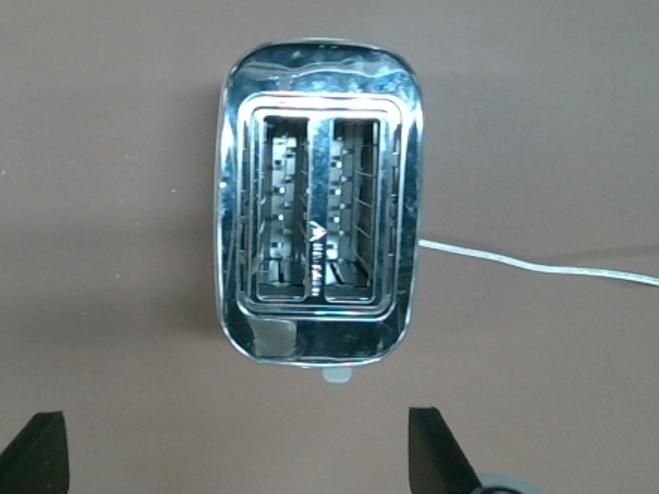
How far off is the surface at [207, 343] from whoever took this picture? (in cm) 62.7
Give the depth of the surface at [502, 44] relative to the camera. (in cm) 60.5
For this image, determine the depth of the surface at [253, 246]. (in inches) 17.3
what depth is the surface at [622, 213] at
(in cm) 64.7
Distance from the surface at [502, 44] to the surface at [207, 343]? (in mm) 444
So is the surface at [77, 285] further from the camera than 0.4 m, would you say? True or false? true
